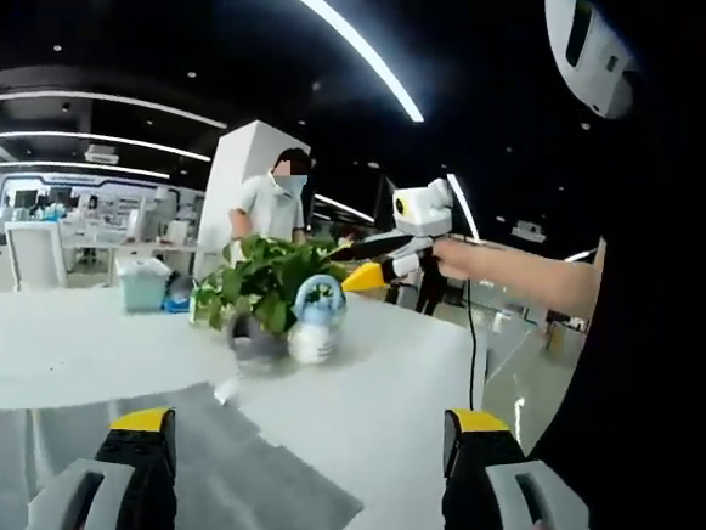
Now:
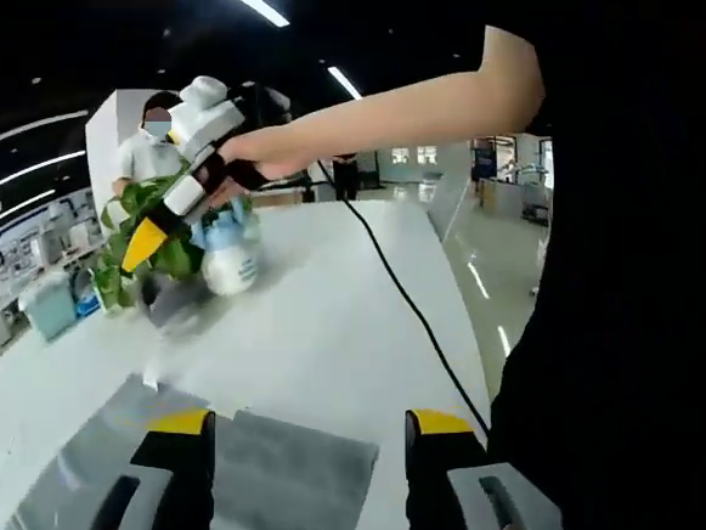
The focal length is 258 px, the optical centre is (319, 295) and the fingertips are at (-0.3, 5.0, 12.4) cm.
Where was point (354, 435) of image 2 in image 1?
[353, 492]
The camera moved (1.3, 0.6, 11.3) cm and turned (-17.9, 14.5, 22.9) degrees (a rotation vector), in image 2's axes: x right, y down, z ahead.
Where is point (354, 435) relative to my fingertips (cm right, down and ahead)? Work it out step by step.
Same point in image 1: (353, 492)
Lens distortion: too large to triangulate
Depth by eye ≈ 20.8 cm
Right of the camera ≈ 3.2 cm
Down from the camera ≈ 12.7 cm
From the fingertips = (right, down, depth) - fingertips = (3.2, 12.7, 20.8) - (-0.3, 5.0, 12.4) = (3.5, 7.7, 8.4) cm
If I closed now, would that point be between the fingertips? no
